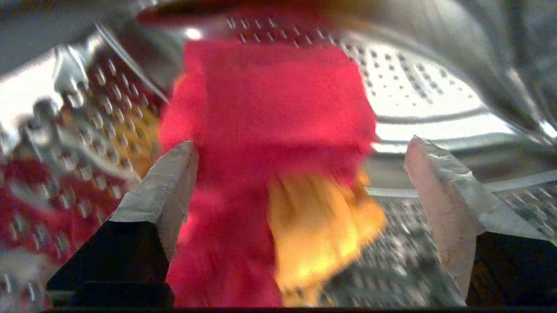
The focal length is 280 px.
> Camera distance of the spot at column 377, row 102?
From the lens, the spot at column 377, row 102 is about 28.3 cm away.
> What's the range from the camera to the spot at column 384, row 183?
The spot at column 384, row 183 is at a depth of 28.8 cm.
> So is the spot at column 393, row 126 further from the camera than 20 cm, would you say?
yes
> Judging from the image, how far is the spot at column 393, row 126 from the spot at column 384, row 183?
Taking depth into account, the spot at column 393, row 126 and the spot at column 384, row 183 are 6.0 cm apart.
